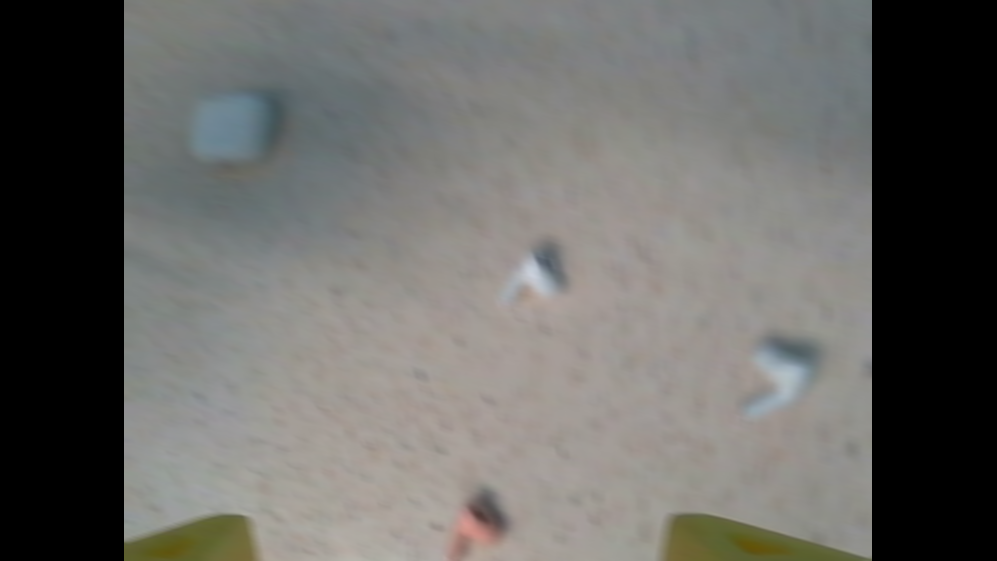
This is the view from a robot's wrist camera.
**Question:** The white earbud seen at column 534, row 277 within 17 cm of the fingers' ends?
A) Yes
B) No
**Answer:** B

